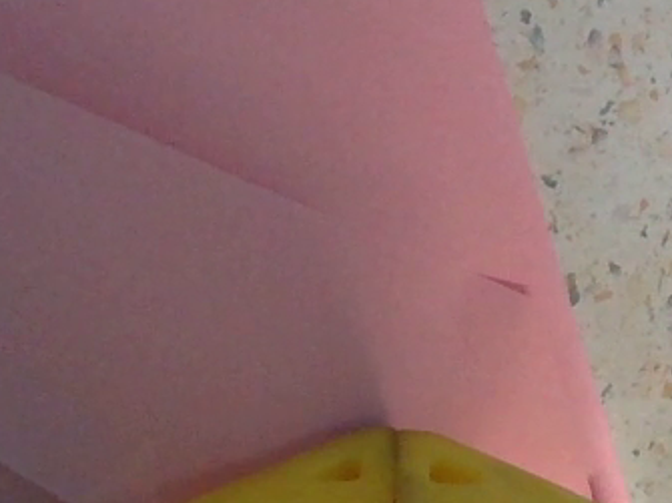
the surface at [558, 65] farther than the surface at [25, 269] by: 3 cm.
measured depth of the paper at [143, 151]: 7 cm.
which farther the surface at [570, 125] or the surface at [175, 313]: The surface at [570, 125].
